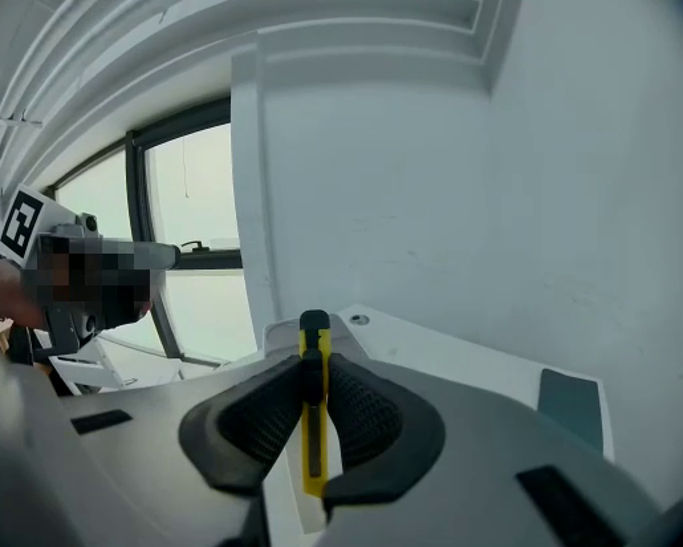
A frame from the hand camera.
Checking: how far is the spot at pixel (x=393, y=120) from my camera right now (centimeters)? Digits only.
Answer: 60.0
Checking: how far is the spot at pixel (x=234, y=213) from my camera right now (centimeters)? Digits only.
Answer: 95.9
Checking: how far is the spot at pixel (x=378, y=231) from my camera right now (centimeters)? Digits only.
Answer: 72.3
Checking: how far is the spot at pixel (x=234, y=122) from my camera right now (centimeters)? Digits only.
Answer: 54.6
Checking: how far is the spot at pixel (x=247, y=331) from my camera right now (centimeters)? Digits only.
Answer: 116.5
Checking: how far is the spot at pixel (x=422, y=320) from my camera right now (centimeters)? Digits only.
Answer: 83.4
